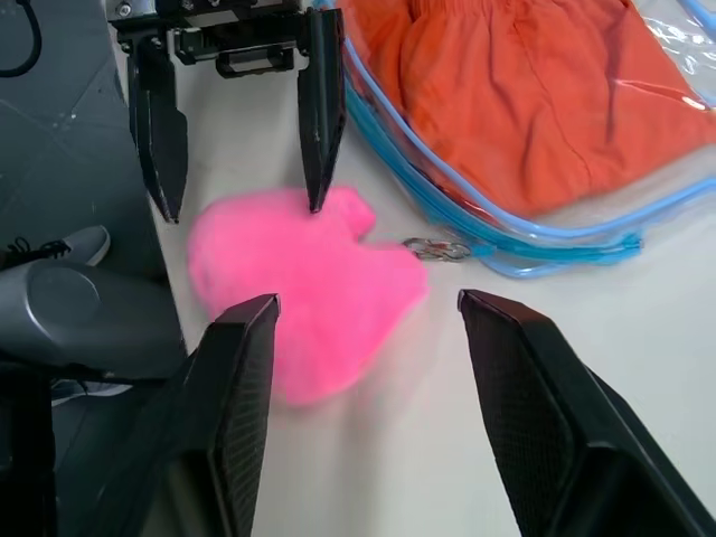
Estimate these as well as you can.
[request] What's the depth to the ball at (x=297, y=292)?
[reply] ~18.6 cm.
[request] Determine the distance from the surface at (x=348, y=399) to the ball at (x=297, y=292).
[reply] ~5.7 cm.
[request] What is the distance between the camera and the surface at (x=694, y=196)?
[reply] ~22.6 cm.
[request] What is the distance between the camera and the surface at (x=252, y=370)?
[reply] ~7.5 cm.
